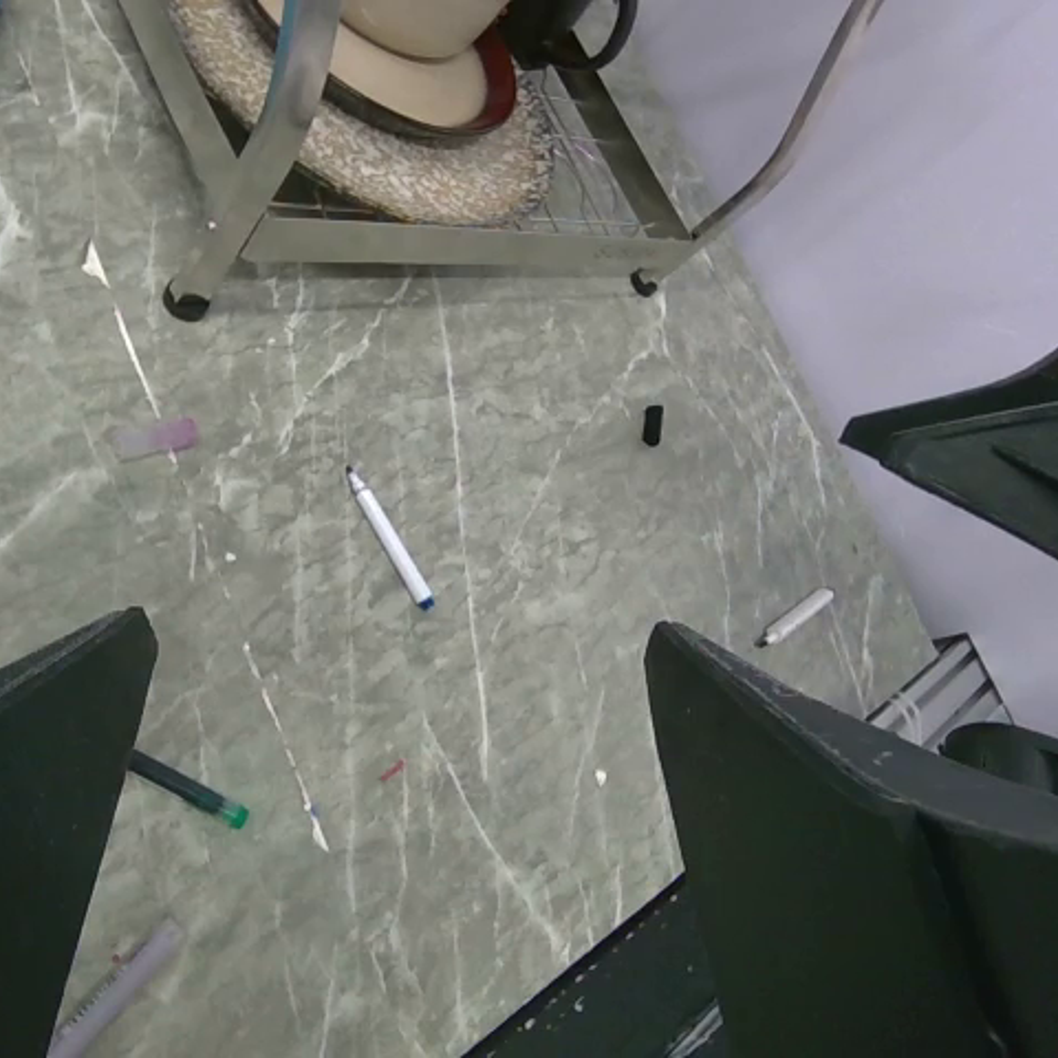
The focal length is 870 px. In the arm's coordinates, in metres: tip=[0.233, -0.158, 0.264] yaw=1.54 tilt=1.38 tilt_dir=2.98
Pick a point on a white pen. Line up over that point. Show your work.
White pen: at (362, 494)
Going straight down, the gripper lands at: (74, 813)
Gap right in the image ≈ 0.117 m
Gap up in the image ≈ 0.175 m
Image right, in the arm's axes = (cos(yaw), sin(yaw)) = (cos(1.54), sin(1.54)) = (0.031, 1.000)
Image up, in the arm's axes = (-sin(yaw), cos(yaw)) = (-1.000, 0.031)
Move = gap right × image right + gap up × image up = 0.117 × (0.031, 1.000) + 0.175 × (-1.000, 0.031) = (-0.171, 0.122) m
New position = tip + move = (0.233, -0.158) + (-0.171, 0.122) = (0.062, -0.036) m
Distance to move = √((-0.171)² + 0.122²) = 0.210 m
Lined up to begin with (within 0.02 m)? 0.210 ≥ 0.02, so no
